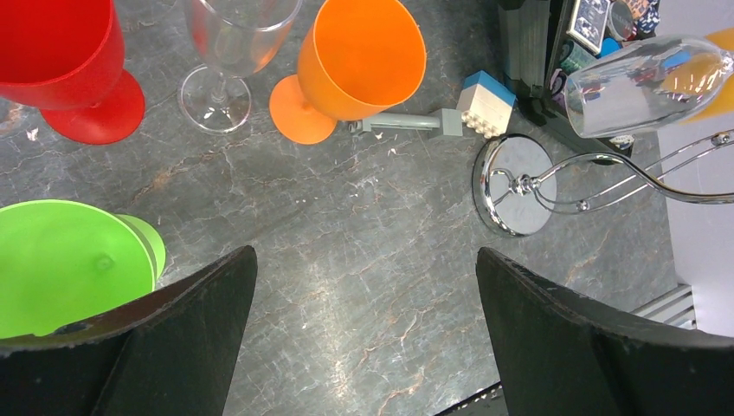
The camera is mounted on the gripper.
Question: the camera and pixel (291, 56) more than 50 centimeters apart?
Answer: no

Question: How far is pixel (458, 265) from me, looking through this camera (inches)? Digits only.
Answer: 19.1

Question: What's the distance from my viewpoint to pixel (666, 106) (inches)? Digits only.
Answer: 11.2

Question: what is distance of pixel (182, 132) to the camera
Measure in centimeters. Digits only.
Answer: 34.6

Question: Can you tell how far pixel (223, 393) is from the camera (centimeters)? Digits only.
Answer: 11.4

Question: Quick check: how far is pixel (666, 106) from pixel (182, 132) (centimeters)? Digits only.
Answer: 40.8

